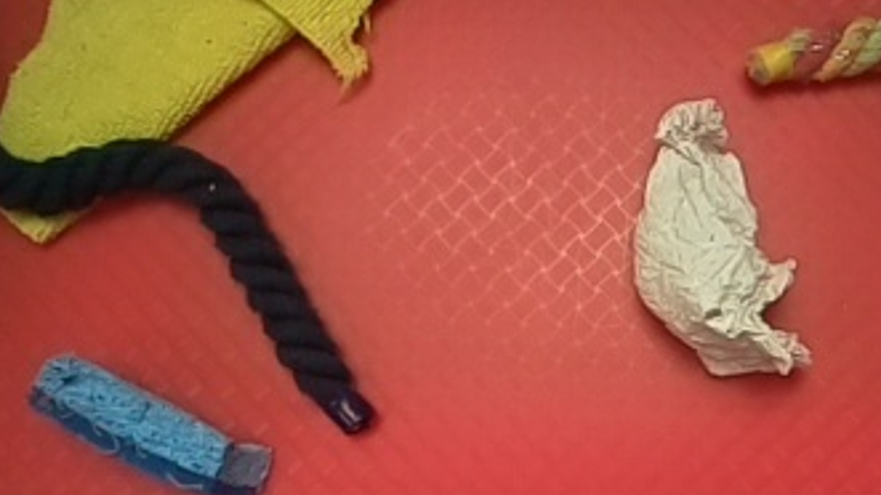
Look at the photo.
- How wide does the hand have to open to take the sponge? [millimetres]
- 21 millimetres
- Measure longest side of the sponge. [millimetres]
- 75 millimetres
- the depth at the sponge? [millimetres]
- 256 millimetres
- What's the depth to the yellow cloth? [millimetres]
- 283 millimetres
